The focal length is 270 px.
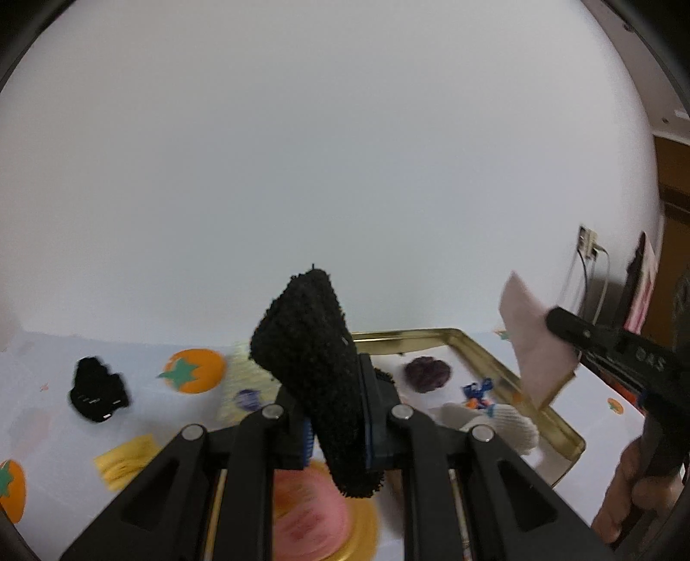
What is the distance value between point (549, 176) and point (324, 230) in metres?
0.498

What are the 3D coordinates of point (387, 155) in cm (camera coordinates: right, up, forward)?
(6.7, 18.5, 31.3)

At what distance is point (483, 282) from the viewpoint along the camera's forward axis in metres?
0.445

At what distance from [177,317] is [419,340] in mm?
365

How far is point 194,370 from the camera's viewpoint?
0.306 meters

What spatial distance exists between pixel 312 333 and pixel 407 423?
0.038m

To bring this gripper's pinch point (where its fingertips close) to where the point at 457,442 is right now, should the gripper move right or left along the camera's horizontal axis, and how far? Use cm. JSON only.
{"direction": "right", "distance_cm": 3.7}

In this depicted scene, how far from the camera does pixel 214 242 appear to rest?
308 millimetres

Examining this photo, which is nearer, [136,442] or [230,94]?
[136,442]

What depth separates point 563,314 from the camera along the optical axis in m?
0.128

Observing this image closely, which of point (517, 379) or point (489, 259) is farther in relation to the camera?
point (489, 259)

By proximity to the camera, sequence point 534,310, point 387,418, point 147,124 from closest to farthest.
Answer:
point 387,418, point 534,310, point 147,124

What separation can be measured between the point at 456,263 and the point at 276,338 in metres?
0.410

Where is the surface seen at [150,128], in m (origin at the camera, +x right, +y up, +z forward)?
(-0.236, 0.210, 0.221)

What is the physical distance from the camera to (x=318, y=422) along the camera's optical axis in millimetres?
73

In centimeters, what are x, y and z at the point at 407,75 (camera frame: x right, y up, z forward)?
(9.7, 30.3, 26.1)

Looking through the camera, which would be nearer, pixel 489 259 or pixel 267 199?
pixel 267 199

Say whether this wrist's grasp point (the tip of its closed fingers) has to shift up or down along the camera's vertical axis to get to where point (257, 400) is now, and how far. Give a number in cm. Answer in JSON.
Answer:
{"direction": "down", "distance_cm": 5.9}

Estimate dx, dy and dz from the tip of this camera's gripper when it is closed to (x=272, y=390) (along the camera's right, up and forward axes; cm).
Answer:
(-5.9, -5.4, 9.7)

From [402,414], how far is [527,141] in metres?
0.538

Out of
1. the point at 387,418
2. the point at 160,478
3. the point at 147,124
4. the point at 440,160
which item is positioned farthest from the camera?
the point at 440,160

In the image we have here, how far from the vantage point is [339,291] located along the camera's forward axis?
0.380 metres

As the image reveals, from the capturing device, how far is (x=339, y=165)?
0.307m

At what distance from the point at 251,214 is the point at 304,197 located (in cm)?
7.0

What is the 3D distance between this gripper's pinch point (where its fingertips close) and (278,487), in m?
0.101

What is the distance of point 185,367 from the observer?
12.00 inches

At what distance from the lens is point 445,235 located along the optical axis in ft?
1.260
